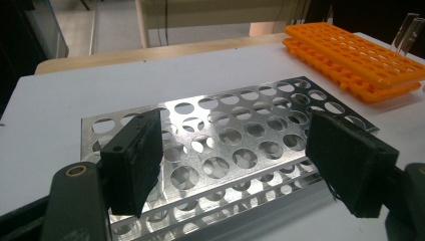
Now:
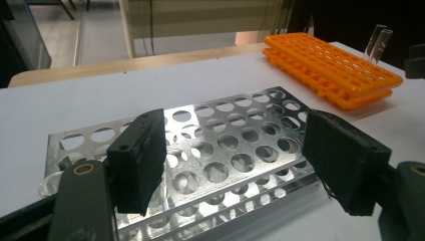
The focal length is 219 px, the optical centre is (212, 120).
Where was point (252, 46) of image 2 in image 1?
[270, 36]
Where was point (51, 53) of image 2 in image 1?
[68, 43]
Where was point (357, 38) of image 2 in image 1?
[379, 29]
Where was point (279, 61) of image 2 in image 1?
[299, 52]
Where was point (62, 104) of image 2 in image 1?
[86, 91]
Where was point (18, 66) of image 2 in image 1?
[39, 56]
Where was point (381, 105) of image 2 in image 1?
[408, 99]
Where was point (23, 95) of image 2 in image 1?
[49, 82]
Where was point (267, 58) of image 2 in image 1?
[287, 49]
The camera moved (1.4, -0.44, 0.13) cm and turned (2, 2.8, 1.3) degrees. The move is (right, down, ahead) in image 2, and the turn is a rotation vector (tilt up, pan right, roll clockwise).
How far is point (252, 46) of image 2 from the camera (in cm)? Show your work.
Match in image 1: (270, 36)
Lens distortion: small
With the camera's turn undone = (270, 36) rotated by (-2, -2.8, -1.3) degrees = (256, 44)
Parallax in x = 256 - 252 = 4 px, too small to triangulate
Depth ≈ 60.6 cm
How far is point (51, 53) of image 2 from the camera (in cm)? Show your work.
Match in image 1: (68, 43)
Lens distortion: small
With the camera's turn undone = (68, 43) rotated by (-2, -2.8, -1.3) degrees = (52, 52)
Parallax in x = 52 - 51 = 1 px, too small to triangulate
Depth ≈ 198.6 cm
